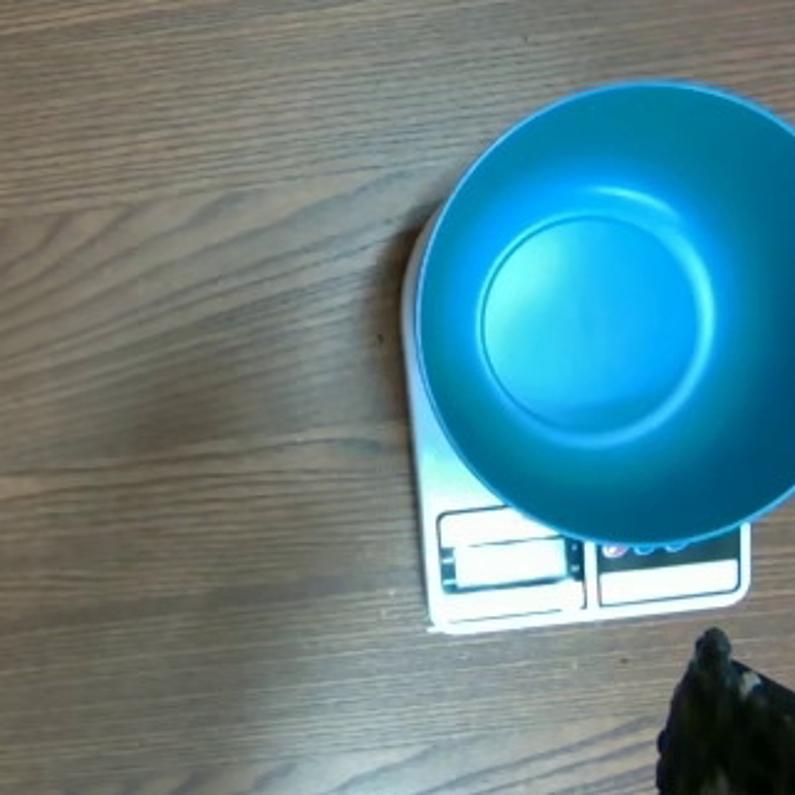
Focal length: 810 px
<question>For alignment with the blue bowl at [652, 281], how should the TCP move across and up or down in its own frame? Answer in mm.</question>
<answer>Move the gripper 156mm right and 35mm down.</answer>
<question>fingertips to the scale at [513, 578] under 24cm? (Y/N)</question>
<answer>N</answer>
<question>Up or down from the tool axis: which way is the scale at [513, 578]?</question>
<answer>Move down.</answer>
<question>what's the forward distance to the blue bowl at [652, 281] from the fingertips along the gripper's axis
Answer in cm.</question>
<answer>About 27.4cm along the axis.</answer>
